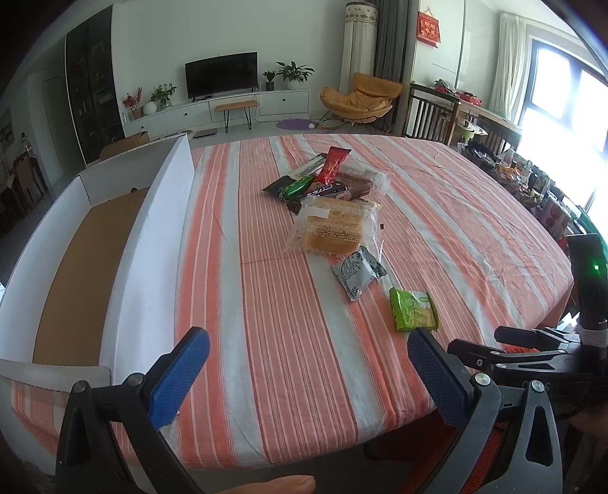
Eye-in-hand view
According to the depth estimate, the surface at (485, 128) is 203.9 centimeters from the camera.
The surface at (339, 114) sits 181.1 centimeters from the camera.
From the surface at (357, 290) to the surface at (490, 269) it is 24.9 centimeters.
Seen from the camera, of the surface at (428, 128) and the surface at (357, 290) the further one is the surface at (428, 128).
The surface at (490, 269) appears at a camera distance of 29.8 centimeters.
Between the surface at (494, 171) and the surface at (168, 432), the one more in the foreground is the surface at (168, 432).
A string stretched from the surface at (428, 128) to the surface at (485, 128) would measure 123.8 centimeters.
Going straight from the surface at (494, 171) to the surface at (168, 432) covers 122.4 centimeters.
